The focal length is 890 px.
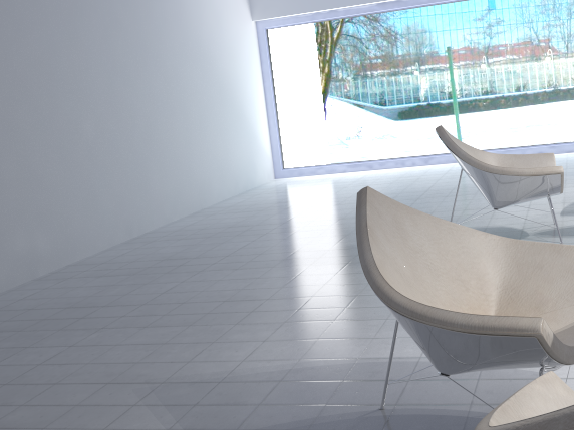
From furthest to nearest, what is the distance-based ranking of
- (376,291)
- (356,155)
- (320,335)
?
(356,155) > (320,335) > (376,291)

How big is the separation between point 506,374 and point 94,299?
9.49ft

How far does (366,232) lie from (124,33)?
18.4ft

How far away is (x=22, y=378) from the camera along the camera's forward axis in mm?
3892

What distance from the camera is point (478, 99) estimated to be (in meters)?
12.0

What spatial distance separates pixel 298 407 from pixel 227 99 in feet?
23.5

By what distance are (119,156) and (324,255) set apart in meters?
2.51

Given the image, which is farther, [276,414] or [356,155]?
[356,155]

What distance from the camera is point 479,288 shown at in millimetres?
2966

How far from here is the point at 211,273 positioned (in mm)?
5725

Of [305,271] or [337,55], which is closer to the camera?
[305,271]

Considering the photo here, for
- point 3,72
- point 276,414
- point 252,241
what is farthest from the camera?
point 252,241

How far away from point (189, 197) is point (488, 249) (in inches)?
238

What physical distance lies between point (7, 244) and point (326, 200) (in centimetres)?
344

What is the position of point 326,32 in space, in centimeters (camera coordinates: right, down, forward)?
(56, -258, 1249)

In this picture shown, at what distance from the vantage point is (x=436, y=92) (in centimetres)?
1217

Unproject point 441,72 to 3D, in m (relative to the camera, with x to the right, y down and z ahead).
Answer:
(2.10, -1.95, 12.10)

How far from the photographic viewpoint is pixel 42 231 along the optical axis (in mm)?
6428

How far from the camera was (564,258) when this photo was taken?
9.72ft

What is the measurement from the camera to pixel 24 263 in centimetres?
620

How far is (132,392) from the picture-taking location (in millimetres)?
3518

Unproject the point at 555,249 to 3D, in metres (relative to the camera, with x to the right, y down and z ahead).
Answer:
(0.90, 0.11, 3.00)

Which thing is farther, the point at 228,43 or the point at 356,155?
the point at 356,155
